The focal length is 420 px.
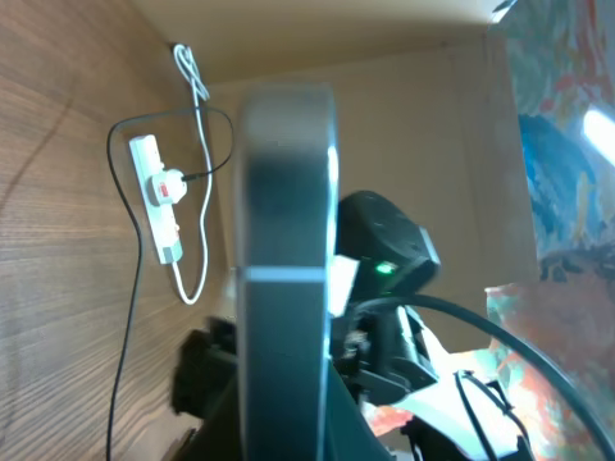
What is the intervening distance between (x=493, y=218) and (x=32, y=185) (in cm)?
98.8

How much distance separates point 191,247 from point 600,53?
2686 mm

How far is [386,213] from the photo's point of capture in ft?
0.838

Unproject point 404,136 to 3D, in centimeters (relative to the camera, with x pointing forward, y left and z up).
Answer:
(105.5, -24.2, 23.7)

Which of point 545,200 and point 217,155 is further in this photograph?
point 545,200

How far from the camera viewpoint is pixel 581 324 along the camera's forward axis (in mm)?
2442

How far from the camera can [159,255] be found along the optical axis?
65.9 cm

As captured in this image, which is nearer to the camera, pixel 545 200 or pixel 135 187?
pixel 135 187

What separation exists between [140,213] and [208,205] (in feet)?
1.198

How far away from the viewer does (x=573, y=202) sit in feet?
8.002

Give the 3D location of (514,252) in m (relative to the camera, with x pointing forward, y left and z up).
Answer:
(1.056, -0.518, -0.056)

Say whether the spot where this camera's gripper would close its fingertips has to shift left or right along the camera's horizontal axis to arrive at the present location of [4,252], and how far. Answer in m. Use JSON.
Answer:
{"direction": "left", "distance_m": 0.255}

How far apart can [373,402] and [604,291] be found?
271.7 cm

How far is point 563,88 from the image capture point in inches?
95.62

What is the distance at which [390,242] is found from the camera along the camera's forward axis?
0.787 ft

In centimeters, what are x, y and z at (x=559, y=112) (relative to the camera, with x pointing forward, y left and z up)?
(243.4, -145.3, 68.5)

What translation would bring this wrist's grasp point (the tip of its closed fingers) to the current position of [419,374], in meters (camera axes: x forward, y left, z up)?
(0.206, -0.085, -0.070)

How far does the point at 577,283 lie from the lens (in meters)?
2.445

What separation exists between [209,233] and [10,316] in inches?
24.13

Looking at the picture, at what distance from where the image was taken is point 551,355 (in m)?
2.451

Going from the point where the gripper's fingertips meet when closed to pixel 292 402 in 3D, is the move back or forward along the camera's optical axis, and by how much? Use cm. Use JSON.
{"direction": "back", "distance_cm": 3.7}

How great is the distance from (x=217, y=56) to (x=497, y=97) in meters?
0.686

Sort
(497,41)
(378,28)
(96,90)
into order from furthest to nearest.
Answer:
(497,41), (378,28), (96,90)

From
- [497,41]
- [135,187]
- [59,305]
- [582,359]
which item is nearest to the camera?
[59,305]

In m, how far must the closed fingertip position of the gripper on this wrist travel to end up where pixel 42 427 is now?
0.382

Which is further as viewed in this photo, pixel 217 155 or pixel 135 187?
pixel 217 155

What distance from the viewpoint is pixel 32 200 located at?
0.387 metres
